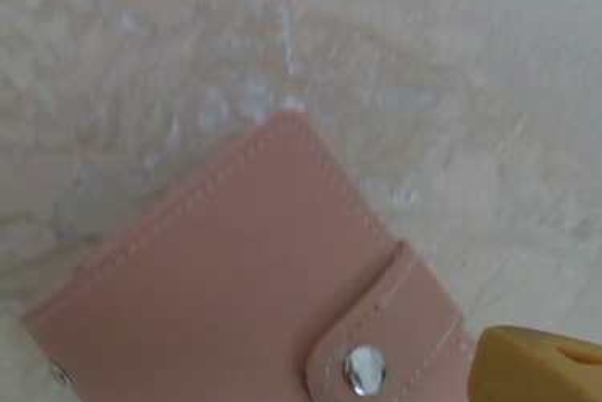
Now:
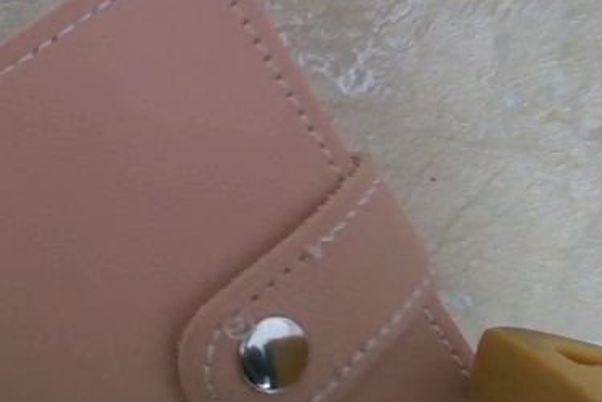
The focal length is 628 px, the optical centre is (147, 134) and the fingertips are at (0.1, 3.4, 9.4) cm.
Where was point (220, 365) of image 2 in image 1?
[334, 379]
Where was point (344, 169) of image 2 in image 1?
[393, 251]
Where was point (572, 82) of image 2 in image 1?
[553, 196]
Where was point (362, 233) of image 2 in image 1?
[410, 291]
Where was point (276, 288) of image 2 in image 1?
[362, 328]
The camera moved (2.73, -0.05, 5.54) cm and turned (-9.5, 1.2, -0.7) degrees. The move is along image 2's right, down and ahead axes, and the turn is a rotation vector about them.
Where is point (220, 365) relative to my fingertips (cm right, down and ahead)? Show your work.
Match in image 1: (334, 379)
Lens distortion: small
With the camera's turn undone = (334, 379) rotated by (9.5, -1.2, 0.7) degrees = (309, 266)
Shift in y = 266 − 365 = -99 px
Pixels from centre = 266 − 134 = 132 px
Depth = (focal length × move down − pixels from centre × move ahead) ÷ shift = (628 × (-0.05) − 132 × 5.54) ÷ (-99) = (-31.4 − 731.28) ÷ (-99) = -762.68 ÷ (-99) = 7.7 cm
Right of the camera = (x − centre x) × depth ÷ focal length = (220 − 147) × 7.7 ÷ 628 = 0.9 cm
Down from the camera = (y − centre y) × depth ÷ focal length = (365 − 134) × 7.7 ÷ 628 = 2.8 cm
From the fingertips = (right, down, depth) − fingertips = (0.9, 2.8, 7.7) − (0.1, 3.4, 9.4) = (0.8, -0.6, -1.7) cm
Between the fingers? maybe
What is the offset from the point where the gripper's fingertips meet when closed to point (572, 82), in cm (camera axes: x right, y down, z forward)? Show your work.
Match in image 1: (553, 196)
Lens distortion: small
With the camera's turn undone = (553, 196) rotated by (9.5, -1.2, 0.7) degrees = (533, 96)
Shift in x = 533 − 572 = -39 px
Pixels from centre = 533 − 147 = 386 px
Depth = (focal length × move right − pixels from centre × move ahead) ÷ shift = (628 × 2.73 − 386 × 5.54) ÷ (-39) = (1714.44 − 2138.44) ÷ (-39) = -424 ÷ (-39) = 10.9 cm
Right of the camera = (x − centre x) × depth ÷ focal length = (572 − 147) × 10.9 ÷ 628 = 7.4 cm
Down from the camera = (y − centre y) × depth ÷ focal length = (82 − 134) × 10.9 ÷ 628 = -0.9 cm
From the fingertips = (right, down, depth) − fingertips = (7.4, -0.9, 10.9) − (0.1, 3.4, 9.4) = (7.3, -4.3, 1.5) cm
Between the fingers? no
